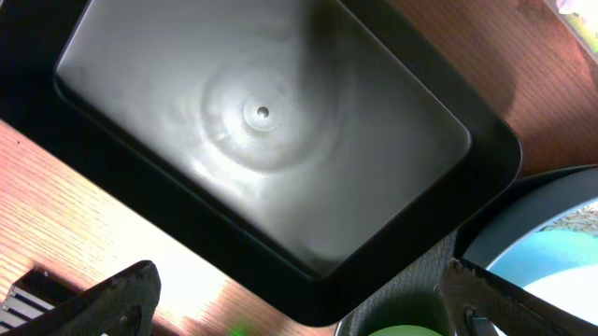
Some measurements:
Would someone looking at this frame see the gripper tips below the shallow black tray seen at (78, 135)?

Yes.

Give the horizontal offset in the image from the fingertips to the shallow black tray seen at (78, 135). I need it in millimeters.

About 153 mm left, I think.

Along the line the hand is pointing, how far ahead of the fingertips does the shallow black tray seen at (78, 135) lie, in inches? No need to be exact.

5 in more.

